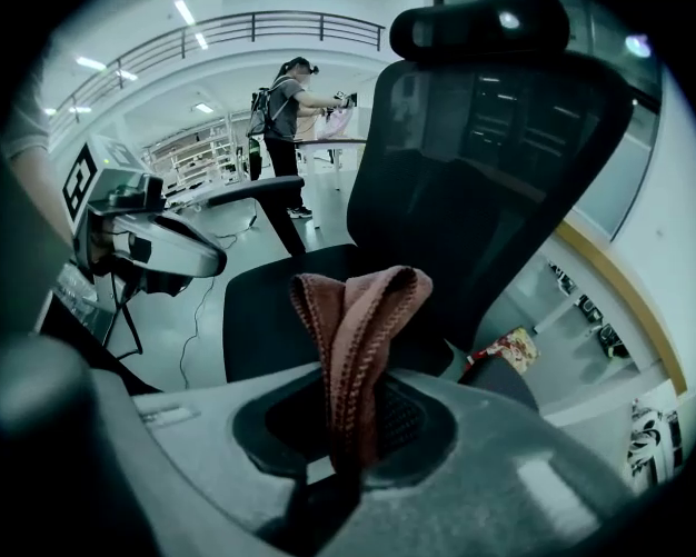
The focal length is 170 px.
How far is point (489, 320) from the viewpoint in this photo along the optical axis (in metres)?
0.833

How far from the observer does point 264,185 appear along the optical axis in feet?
1.175

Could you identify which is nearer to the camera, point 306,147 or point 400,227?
point 400,227

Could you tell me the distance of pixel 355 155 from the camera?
140.34 inches

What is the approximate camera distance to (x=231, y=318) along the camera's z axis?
0.367m

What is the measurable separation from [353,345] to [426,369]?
0.308 m

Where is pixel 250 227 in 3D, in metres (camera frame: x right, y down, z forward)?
(-1.040, -0.549, 1.621)

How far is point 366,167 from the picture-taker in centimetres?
39.3

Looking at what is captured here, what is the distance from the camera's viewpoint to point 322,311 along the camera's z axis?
8.9cm

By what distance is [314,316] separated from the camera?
8.6 cm

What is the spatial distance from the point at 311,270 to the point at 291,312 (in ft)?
0.478

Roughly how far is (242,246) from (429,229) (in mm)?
1560

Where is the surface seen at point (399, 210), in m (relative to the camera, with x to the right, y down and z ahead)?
(0.111, -0.146, 0.339)

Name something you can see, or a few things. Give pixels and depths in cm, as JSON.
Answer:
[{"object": "cloth", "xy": [359, 317], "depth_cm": 7.9}]

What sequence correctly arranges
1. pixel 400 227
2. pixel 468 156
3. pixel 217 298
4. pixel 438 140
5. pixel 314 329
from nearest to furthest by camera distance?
pixel 314 329 → pixel 468 156 → pixel 438 140 → pixel 400 227 → pixel 217 298

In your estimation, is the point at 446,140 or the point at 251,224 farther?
the point at 251,224

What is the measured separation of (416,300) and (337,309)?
4.3 cm

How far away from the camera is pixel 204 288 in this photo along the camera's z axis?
103.4 cm
